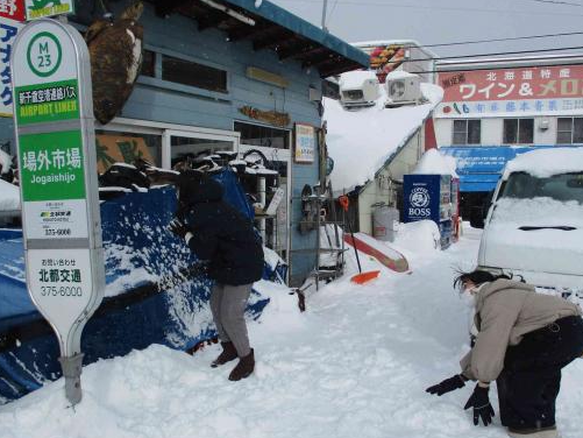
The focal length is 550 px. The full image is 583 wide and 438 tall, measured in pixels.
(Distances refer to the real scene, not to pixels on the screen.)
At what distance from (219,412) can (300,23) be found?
6336 mm

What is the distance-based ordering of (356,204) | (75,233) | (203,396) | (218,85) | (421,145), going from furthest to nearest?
(421,145)
(356,204)
(218,85)
(203,396)
(75,233)

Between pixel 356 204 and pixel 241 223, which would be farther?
pixel 356 204

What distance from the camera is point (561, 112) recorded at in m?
26.8

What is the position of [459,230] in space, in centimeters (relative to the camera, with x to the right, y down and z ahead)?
(622, 41, 2037)

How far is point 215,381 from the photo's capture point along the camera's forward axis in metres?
4.60

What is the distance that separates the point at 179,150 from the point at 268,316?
2.47m

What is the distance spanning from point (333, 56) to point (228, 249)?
6.42 m

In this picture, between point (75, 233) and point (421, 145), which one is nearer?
point (75, 233)

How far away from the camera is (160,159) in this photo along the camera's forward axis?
6914 mm

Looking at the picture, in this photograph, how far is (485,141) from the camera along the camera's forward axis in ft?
92.2

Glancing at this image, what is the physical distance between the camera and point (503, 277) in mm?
3985

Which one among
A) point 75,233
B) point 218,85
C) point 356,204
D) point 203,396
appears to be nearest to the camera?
point 75,233

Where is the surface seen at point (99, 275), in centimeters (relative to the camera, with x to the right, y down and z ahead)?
(-122, 36, 353)

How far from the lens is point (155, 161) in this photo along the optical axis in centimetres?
688

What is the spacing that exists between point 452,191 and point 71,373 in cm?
1638

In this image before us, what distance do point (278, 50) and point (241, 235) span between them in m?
5.42

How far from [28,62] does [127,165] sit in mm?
1915

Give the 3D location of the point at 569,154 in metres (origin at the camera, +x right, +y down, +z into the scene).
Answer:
(3.23, -0.75, 6.37)

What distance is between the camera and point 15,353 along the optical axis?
3.88 metres

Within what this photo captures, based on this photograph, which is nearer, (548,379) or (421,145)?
(548,379)

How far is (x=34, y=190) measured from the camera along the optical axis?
366 centimetres

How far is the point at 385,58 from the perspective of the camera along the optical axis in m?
26.5
